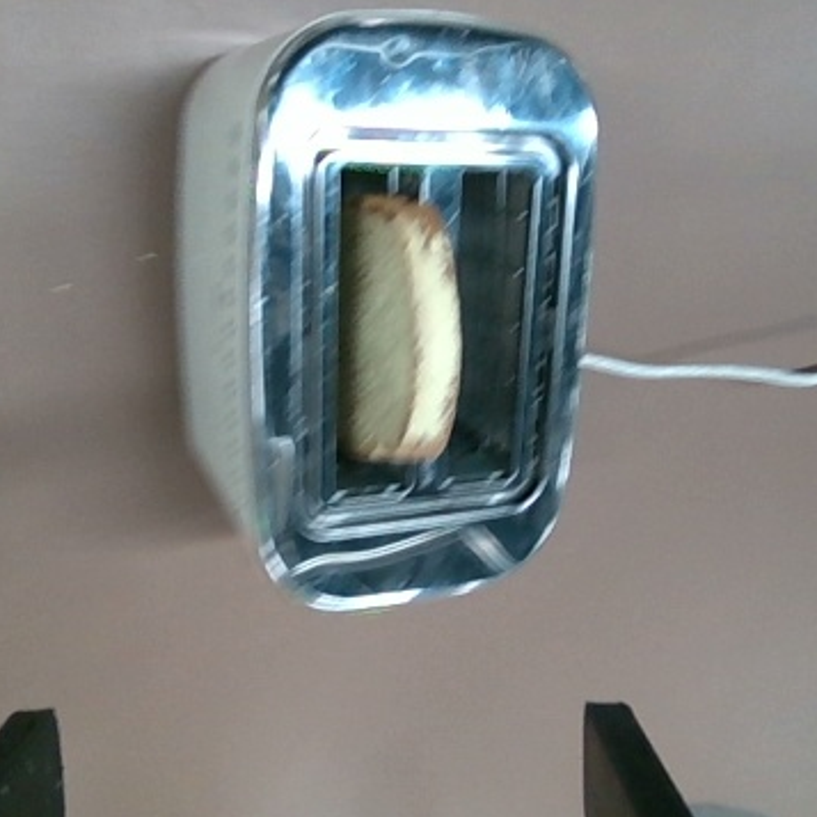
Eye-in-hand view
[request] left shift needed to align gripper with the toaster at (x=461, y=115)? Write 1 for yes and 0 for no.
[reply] 0
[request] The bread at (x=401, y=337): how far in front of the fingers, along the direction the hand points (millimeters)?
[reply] approx. 182 mm
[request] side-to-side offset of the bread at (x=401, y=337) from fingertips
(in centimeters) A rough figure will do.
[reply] 2 cm right
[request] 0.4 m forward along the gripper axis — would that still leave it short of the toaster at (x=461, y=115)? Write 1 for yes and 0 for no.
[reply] 0
